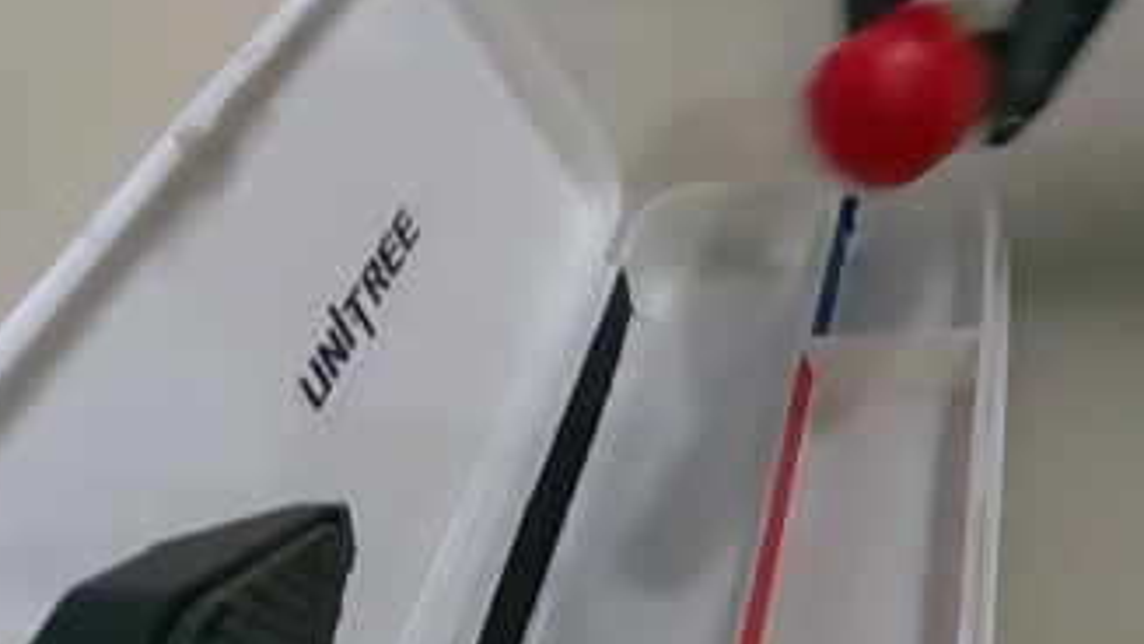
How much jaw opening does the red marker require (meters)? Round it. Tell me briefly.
I'd say 0.03 m.

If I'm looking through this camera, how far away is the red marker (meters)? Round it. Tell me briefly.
Around 0.21 m.

